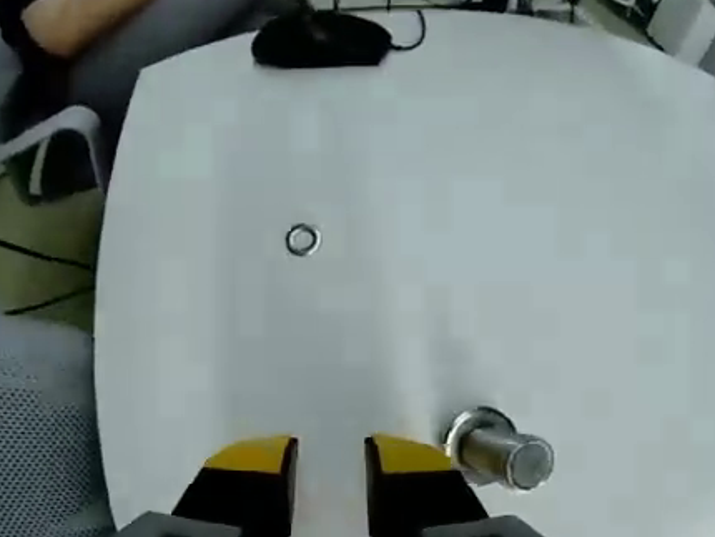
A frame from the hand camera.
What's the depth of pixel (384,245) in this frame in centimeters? 19.1 centimetres.
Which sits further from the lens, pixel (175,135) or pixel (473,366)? Pixel (175,135) lies farther out.
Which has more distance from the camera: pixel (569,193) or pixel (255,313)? pixel (569,193)
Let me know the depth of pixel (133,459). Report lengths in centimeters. Maybe 14.6 centimetres.
